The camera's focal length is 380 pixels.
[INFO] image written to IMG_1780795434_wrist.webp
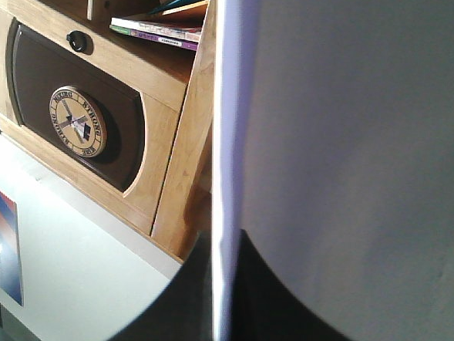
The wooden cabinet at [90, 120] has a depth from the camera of 711 mm.
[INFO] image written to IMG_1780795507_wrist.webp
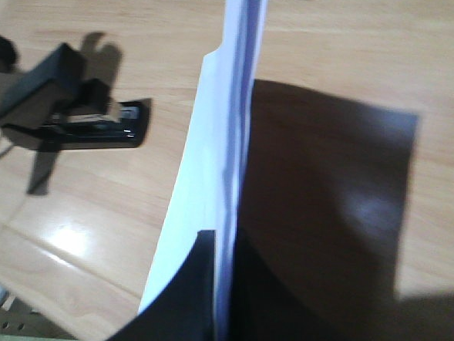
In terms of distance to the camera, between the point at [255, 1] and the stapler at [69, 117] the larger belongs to the stapler at [69, 117].
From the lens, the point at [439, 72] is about 252 mm away.
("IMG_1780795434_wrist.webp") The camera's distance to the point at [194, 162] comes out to 641 mm.
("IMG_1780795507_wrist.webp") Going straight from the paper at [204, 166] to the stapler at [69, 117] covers 110 mm.
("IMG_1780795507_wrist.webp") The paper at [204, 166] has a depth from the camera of 268 mm.
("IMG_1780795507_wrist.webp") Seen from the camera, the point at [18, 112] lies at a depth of 280 mm.
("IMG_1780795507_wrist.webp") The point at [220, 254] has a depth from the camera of 106 mm.
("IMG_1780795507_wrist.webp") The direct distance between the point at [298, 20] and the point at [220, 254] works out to 260 mm.
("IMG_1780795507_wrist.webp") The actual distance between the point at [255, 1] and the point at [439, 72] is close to 202 mm.
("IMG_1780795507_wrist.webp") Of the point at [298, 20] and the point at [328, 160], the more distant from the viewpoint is the point at [298, 20].
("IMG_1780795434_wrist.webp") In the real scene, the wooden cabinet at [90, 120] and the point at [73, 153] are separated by 121 mm, point to point.
